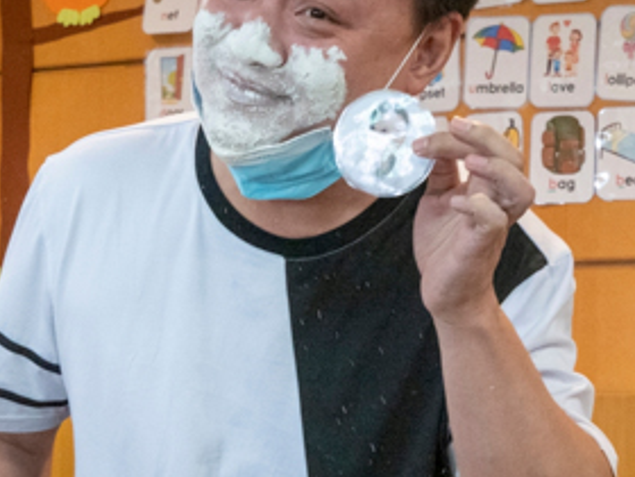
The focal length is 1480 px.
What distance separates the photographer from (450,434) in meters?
1.27

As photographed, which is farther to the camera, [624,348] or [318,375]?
[624,348]

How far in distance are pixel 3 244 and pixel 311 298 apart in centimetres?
233

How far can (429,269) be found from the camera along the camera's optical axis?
44.4 inches

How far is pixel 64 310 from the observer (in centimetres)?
137

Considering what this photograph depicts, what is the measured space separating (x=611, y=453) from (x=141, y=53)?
7.56ft

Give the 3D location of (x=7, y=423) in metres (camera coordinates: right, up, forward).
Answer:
(-0.30, -0.18, 1.41)

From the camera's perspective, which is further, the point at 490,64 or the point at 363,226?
the point at 490,64

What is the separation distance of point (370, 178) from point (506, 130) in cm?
184

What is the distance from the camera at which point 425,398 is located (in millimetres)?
1296

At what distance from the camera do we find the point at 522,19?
9.99 feet

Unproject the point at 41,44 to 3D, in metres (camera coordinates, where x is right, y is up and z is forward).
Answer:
(-0.65, 0.45, 3.51)

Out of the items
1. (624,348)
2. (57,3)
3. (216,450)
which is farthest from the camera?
(57,3)

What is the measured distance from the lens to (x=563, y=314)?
4.28 ft

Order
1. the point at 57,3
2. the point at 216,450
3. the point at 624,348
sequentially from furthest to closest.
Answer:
the point at 57,3 > the point at 624,348 > the point at 216,450

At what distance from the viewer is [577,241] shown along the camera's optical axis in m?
2.96

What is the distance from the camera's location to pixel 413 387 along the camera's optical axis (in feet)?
4.26

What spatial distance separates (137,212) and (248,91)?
0.52 ft

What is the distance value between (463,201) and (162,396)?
1.19 feet

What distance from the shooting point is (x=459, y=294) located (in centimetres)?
112

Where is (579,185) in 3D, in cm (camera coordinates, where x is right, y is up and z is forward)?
(52, 11, 296)

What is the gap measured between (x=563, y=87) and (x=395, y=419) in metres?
1.80
